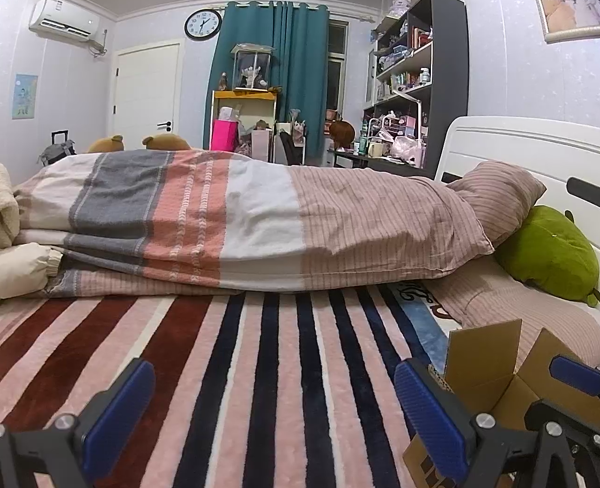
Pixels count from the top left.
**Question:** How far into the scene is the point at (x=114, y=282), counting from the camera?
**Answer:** approx. 0.48 m

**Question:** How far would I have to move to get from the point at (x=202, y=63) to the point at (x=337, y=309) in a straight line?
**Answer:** approx. 3.06 m

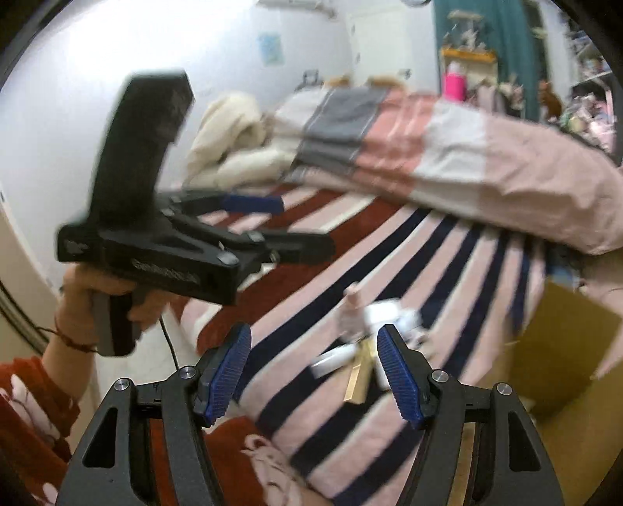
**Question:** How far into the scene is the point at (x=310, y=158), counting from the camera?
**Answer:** approx. 0.65 m

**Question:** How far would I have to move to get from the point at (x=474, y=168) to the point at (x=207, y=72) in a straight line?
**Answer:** approx. 2.30 m

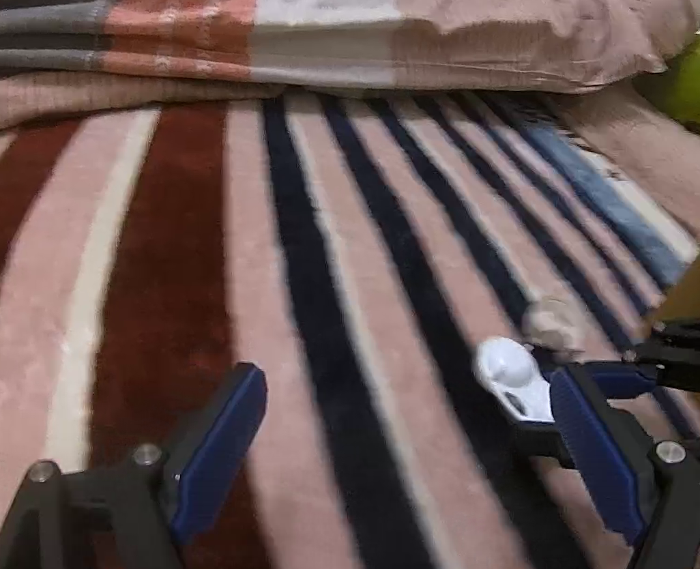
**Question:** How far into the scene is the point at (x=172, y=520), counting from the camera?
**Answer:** approx. 0.07 m

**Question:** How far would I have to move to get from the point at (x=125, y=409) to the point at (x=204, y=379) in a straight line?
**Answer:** approx. 0.04 m

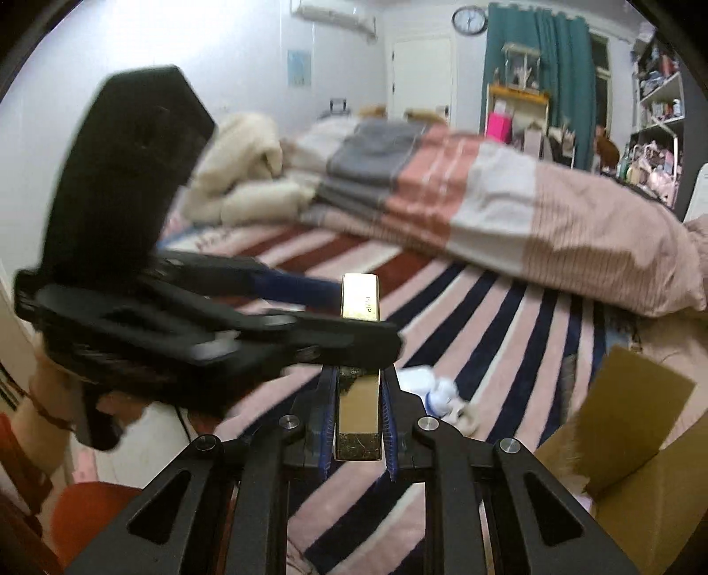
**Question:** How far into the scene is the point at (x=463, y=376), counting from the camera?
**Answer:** approx. 0.32 m

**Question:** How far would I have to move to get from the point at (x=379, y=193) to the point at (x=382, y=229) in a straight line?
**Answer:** approx. 0.08 m

